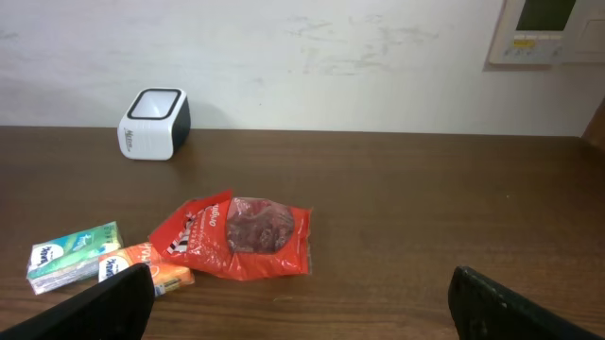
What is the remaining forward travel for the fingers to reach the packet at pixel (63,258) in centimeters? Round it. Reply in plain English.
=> 15 cm along the approach axis.
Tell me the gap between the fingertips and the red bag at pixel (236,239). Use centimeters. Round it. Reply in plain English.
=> That's about 22 cm.
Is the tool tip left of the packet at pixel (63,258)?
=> No
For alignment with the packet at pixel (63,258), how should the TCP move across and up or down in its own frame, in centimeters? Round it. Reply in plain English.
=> Move 23 cm left and 13 cm down.
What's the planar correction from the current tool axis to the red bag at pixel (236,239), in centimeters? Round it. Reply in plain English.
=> You'd move 6 cm left and 12 cm down.
